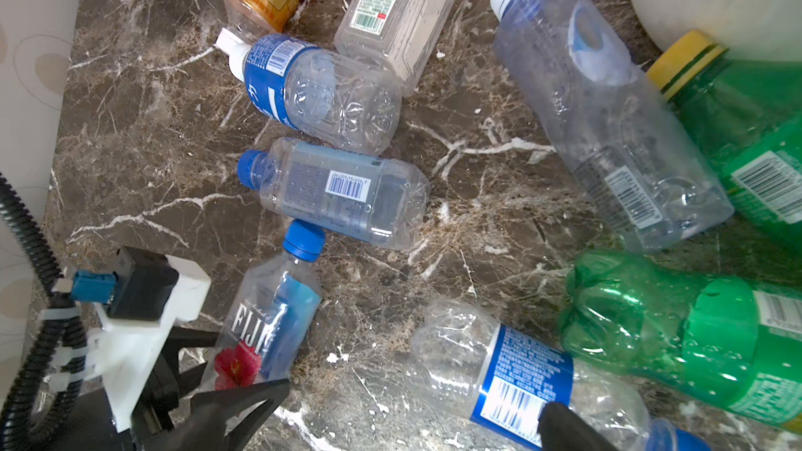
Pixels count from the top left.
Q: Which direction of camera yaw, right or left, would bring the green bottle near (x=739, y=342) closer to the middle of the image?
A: Right
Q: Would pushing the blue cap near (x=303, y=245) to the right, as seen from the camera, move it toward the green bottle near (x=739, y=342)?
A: Yes
